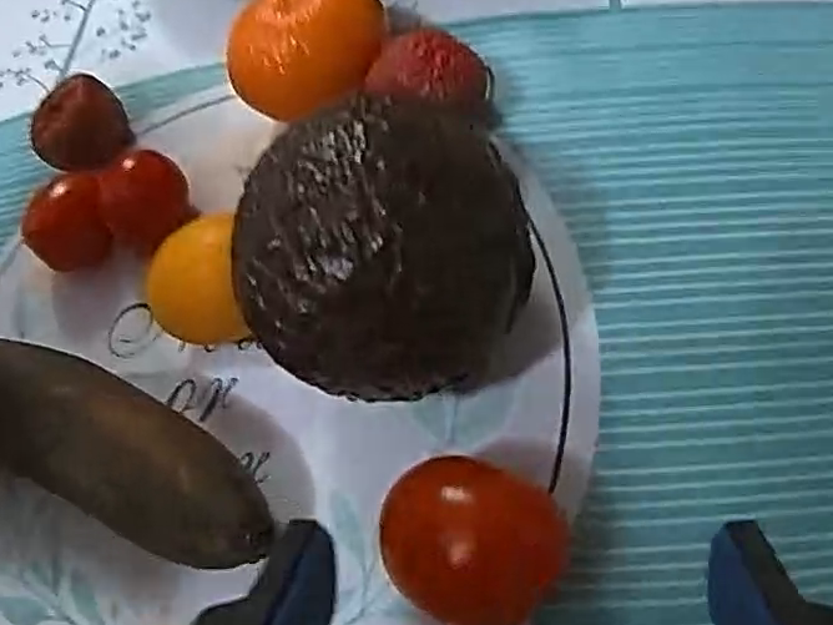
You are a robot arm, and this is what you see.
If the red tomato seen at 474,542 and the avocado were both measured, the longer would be the avocado.
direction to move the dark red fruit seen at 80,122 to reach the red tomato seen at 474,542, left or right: right
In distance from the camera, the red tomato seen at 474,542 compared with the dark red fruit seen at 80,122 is closer.
